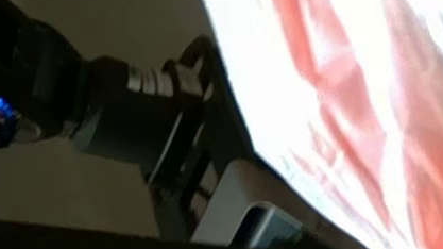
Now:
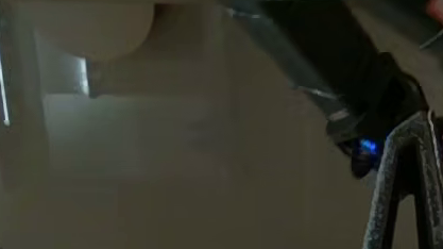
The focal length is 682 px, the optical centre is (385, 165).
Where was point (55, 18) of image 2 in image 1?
out of view
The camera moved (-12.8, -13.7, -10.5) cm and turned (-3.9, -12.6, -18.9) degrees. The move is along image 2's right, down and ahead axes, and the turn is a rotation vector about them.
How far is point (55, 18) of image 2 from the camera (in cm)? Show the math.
Match in image 1: out of view, so can't triangulate
Depth by eye ≈ 86.6 cm
